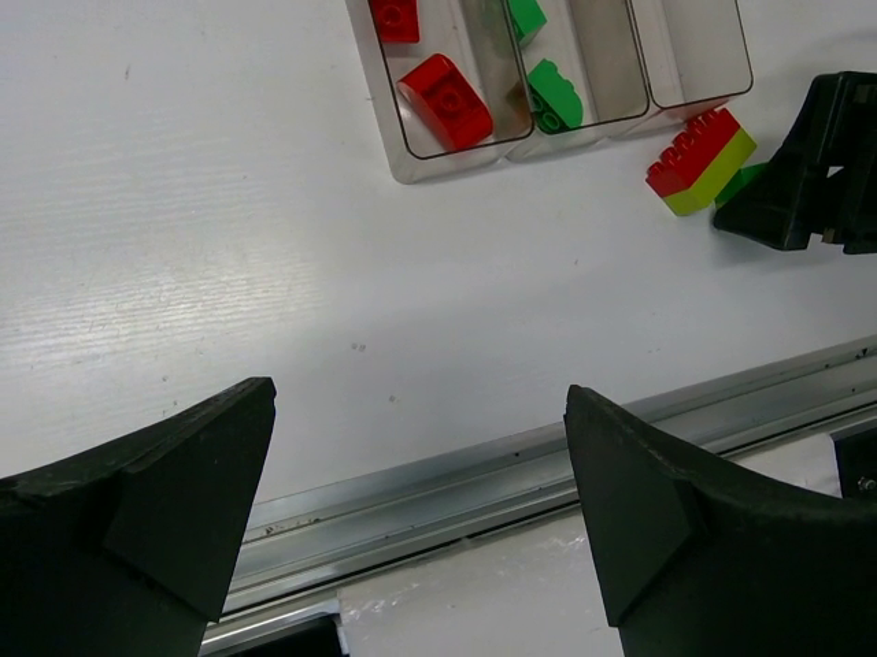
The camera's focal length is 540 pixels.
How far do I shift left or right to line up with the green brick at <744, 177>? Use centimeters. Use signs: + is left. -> -22
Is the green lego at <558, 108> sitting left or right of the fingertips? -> right
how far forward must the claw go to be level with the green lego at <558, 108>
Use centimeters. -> 25
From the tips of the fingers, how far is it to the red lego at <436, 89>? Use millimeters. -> 249
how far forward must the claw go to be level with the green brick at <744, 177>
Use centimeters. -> 25
